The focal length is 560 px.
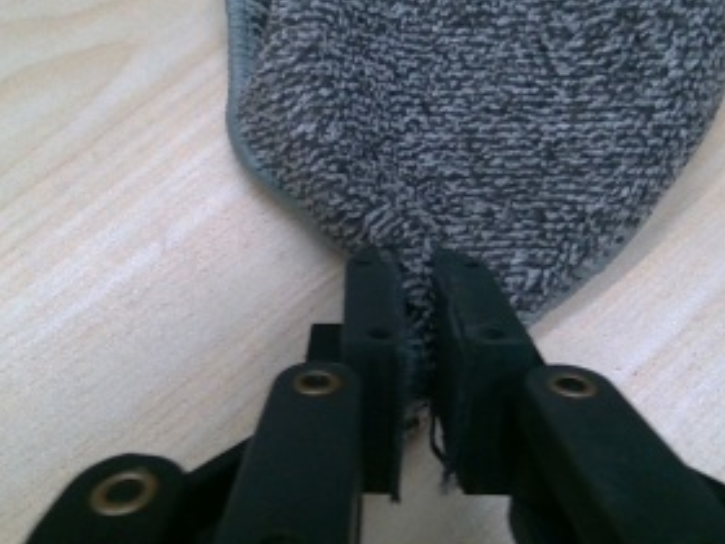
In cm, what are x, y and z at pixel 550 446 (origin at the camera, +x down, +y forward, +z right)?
(1.9, 6.2, 2.1)

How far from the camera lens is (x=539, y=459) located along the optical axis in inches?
2.55

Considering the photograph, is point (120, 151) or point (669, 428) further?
point (120, 151)

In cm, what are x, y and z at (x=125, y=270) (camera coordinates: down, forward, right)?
(0.0, 12.0, -5.1)

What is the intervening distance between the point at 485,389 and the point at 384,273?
2.5 cm

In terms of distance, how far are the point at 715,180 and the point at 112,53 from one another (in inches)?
5.78

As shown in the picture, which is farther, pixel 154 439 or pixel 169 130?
pixel 169 130

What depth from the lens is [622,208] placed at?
10.1 centimetres

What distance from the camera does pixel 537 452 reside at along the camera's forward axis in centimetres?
6.5

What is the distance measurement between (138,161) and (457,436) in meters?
0.10

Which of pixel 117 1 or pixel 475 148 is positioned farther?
pixel 117 1

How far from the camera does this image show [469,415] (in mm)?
76

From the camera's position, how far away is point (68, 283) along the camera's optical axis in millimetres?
119

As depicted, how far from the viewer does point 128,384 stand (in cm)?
11.2

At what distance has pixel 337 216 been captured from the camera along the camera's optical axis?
9.7 cm

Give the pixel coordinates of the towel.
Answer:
(490, 102)

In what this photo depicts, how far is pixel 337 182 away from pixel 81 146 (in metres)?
0.07

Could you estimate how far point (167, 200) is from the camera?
12.6cm
